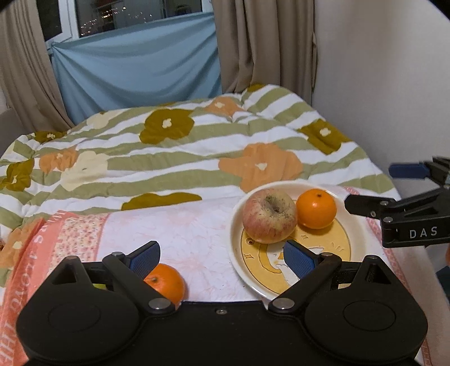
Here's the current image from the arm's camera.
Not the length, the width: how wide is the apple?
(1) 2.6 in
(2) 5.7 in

1

